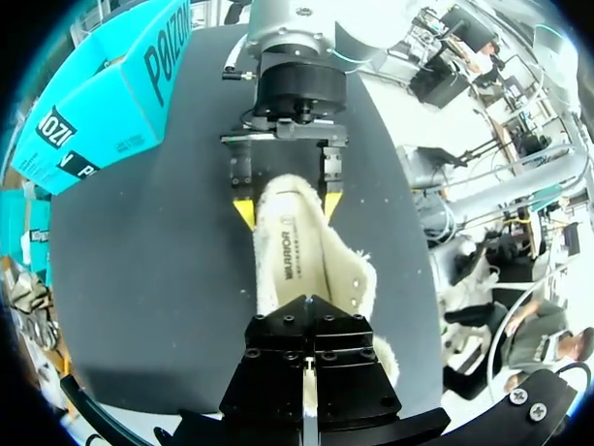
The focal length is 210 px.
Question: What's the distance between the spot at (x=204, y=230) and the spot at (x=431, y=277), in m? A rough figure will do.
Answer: 0.36

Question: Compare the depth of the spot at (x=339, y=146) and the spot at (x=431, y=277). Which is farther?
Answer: spot at (x=431, y=277)

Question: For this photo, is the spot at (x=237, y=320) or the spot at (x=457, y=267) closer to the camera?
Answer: spot at (x=237, y=320)

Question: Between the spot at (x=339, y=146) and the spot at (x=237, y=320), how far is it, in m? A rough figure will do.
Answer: 0.23

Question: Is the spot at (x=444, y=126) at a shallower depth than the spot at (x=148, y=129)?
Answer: no

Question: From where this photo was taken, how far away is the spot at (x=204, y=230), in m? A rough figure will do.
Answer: 0.23

